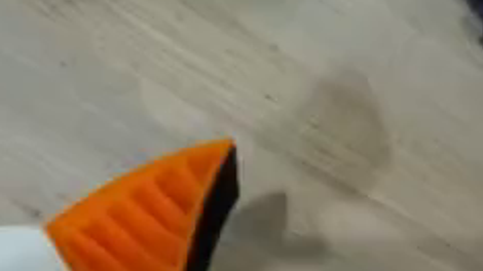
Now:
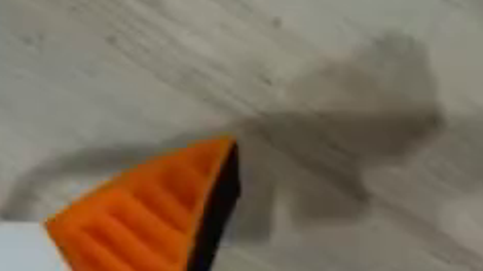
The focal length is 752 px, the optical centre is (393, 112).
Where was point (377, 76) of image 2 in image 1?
[362, 93]
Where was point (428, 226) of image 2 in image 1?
[411, 223]
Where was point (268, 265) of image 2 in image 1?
[270, 258]
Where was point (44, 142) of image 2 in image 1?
[75, 151]
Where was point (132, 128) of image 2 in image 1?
[151, 138]
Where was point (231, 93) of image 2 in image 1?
[236, 108]
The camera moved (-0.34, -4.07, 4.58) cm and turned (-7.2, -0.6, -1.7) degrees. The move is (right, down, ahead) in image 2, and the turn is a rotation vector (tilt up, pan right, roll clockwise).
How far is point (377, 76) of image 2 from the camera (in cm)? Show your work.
Match in image 1: (362, 93)
Lens distortion: small
With the camera's turn undone = (362, 93) rotated by (7.2, 0.6, 1.7) degrees = (372, -3)
Disparity in y = -3 - 76 = -79 px
Pixels from centre = -3 - 112 = -115 px
Depth = (focal length * move down - pixels from centre * move ahead) / disparity = (752 * (-4.07) - (-115) * 4.58) / (-79) = (-3060.64 - (-526.7)) / (-79) = -2533.94 / (-79) = 32.1 cm
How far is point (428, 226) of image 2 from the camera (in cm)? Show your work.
Match in image 1: (411, 223)
Lens distortion: small
With the camera's turn undone = (411, 223) rotated by (7.2, 0.6, 1.7) degrees = (417, 128)
Disparity in y = 128 - 226 = -98 px
Pixels from centre = 128 - 112 = 16 px
Depth = (focal length * move down - pixels from centre * move ahead) / disparity = (752 * (-4.07) - 16 * 4.58) / (-98) = (-3060.64 - 73.28) / (-98) = -3133.92 / (-98) = 32.0 cm
